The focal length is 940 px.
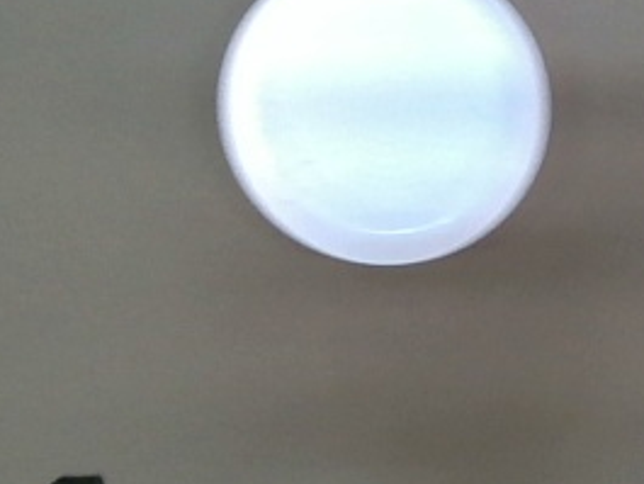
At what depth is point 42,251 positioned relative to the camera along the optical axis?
61.6cm

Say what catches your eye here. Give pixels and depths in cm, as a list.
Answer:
- white plate (387, 105): 55.1 cm

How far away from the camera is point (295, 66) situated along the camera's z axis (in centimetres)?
55.1

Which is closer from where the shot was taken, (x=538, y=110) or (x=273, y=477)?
(x=538, y=110)

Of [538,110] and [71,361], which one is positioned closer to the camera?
[538,110]

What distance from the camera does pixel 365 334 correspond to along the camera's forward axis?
0.602 metres

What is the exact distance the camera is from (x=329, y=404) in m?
0.621

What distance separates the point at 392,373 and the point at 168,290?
150 mm

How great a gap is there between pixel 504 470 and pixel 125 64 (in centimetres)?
34.9

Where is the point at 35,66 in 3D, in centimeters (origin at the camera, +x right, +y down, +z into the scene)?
(-16.9, -10.5, 57.9)

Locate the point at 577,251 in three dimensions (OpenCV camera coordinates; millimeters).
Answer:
(156, 6, 564)

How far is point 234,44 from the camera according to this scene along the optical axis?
0.540 metres

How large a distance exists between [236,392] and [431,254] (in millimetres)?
161

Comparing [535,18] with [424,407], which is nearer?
[535,18]

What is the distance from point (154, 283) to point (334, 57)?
18.4 cm

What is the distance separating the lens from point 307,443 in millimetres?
631

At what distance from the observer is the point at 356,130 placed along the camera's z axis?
0.558m

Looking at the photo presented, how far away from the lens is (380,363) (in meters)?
0.606
